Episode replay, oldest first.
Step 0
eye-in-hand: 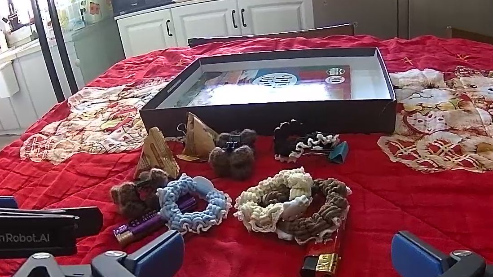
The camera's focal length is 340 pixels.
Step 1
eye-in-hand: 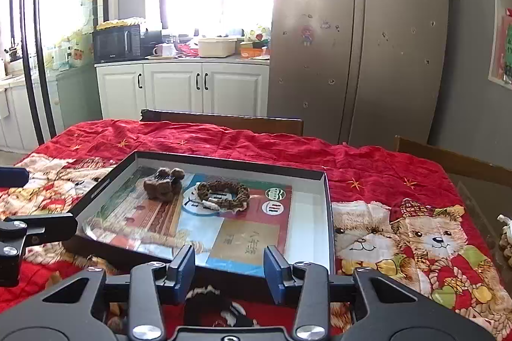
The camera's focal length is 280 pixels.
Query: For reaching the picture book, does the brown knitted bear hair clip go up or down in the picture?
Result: Down.
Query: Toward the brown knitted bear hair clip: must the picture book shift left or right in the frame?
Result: Left.
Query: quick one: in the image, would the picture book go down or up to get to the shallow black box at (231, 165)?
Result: Up.
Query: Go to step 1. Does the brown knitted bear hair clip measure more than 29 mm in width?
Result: Yes.
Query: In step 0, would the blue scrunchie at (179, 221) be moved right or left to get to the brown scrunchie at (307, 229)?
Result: Right.
